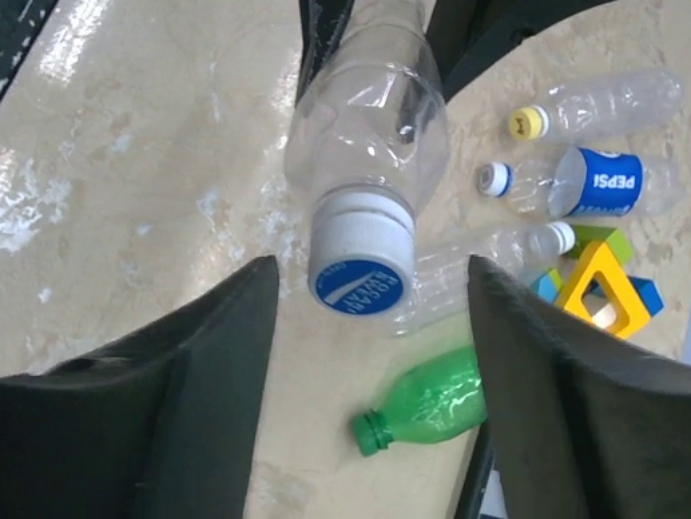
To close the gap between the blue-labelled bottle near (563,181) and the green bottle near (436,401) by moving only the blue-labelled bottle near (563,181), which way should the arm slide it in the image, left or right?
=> Left
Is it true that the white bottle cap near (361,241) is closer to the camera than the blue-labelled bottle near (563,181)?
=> Yes
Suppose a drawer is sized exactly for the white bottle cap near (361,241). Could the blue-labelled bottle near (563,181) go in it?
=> No
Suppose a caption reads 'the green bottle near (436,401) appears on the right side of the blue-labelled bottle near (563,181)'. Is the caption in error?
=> Yes
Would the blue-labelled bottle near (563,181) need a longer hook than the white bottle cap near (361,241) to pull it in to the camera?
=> Yes
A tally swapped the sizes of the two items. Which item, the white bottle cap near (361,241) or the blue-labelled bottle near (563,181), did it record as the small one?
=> The blue-labelled bottle
